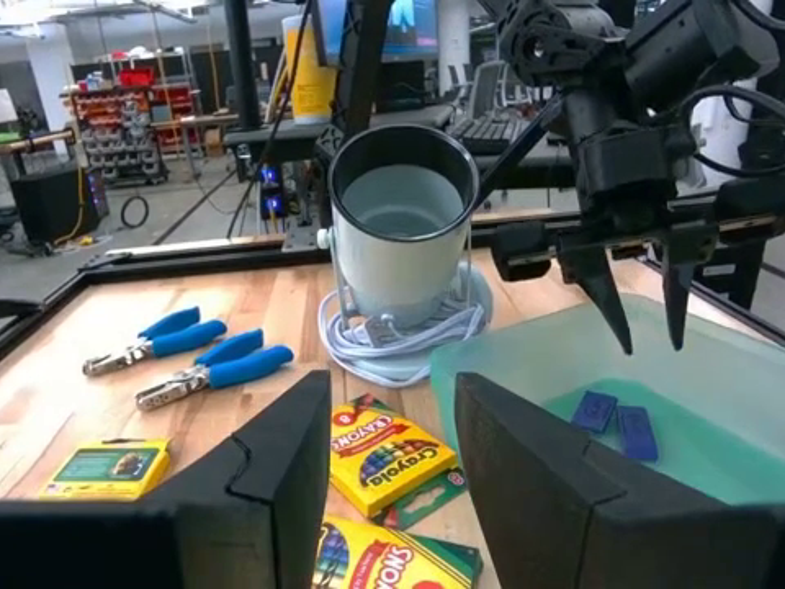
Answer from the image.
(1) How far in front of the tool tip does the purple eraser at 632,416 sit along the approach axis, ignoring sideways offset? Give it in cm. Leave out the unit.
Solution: 21.1
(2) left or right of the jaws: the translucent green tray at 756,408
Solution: right
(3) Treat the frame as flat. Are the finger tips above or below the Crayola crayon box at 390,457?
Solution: above
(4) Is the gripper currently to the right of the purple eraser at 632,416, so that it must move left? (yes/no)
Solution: no
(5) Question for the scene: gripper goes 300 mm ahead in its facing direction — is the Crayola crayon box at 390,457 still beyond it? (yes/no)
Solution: no
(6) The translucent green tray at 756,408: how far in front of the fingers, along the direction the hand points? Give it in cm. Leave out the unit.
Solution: 18.6
